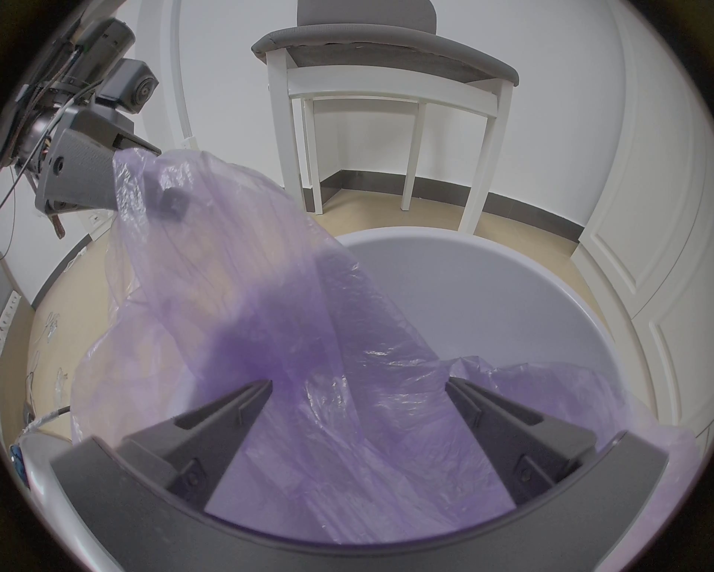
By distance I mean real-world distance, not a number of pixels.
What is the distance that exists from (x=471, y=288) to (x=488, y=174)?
0.936 ft

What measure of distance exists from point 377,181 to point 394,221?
0.998 ft

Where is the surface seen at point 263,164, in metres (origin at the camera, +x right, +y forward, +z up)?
(-0.353, 0.609, 0.459)

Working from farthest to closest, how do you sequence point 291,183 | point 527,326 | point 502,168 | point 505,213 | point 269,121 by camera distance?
point 505,213 → point 502,168 → point 269,121 → point 291,183 → point 527,326

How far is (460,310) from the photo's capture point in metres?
0.149

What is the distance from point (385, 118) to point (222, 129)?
2.156ft

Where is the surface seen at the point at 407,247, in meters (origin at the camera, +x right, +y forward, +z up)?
(0.035, 0.130, 0.027)

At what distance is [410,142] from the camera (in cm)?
65.5

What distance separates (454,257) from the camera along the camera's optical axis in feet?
0.423

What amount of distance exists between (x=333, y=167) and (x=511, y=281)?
0.823m

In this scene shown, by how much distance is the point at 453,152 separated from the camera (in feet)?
2.062

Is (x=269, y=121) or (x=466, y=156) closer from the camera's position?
(x=269, y=121)

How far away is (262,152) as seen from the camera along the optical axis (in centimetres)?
57.5

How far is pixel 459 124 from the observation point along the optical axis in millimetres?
543

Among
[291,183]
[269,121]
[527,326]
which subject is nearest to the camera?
[527,326]

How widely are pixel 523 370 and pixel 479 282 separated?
86mm

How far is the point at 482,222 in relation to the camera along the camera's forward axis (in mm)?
670

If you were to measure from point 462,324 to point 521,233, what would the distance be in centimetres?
80.2

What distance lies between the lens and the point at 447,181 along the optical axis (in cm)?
72.0

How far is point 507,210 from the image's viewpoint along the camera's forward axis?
0.698m

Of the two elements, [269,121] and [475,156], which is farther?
[475,156]

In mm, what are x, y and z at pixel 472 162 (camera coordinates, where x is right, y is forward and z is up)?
(473, 630, 504)

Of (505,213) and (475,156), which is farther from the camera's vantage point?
(505,213)
